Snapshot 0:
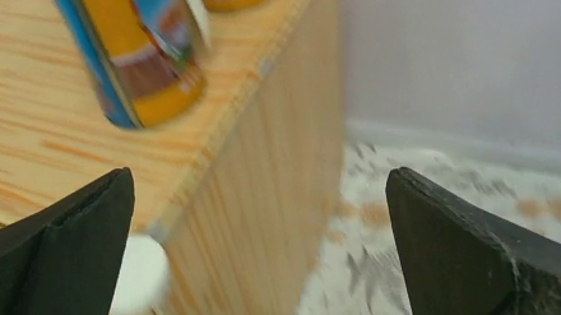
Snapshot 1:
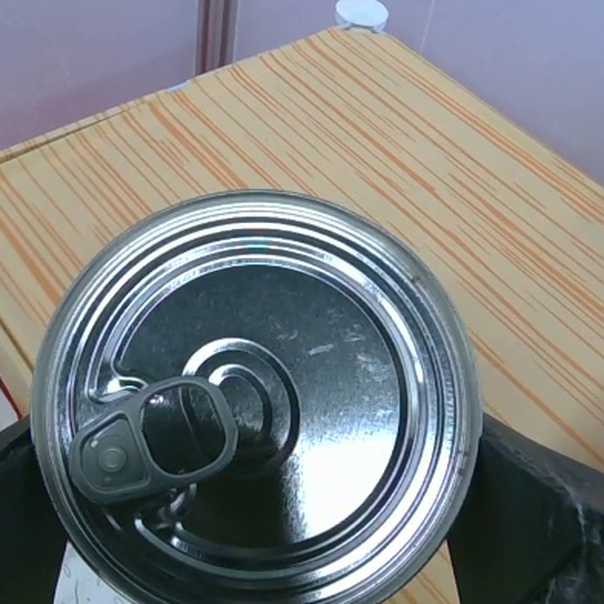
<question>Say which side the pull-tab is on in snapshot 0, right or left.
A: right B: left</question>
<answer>B</answer>
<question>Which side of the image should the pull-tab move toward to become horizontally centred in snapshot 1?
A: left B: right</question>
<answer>B</answer>
